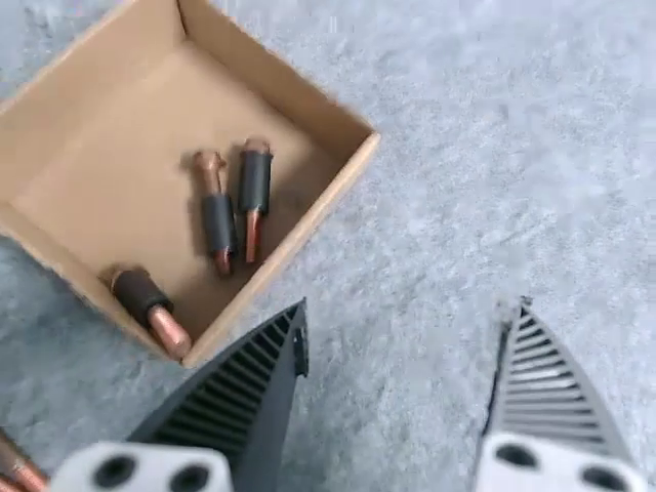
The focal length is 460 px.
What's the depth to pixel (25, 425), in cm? Its depth is about 23.7 cm.
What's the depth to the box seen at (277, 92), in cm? Its depth is about 27.7 cm.
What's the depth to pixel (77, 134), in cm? Its depth is about 27.0 cm.
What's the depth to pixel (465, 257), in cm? Its depth is about 29.0 cm.
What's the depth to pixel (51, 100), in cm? Its depth is about 23.9 cm.
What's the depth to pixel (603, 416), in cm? Its depth is about 8.6 cm.
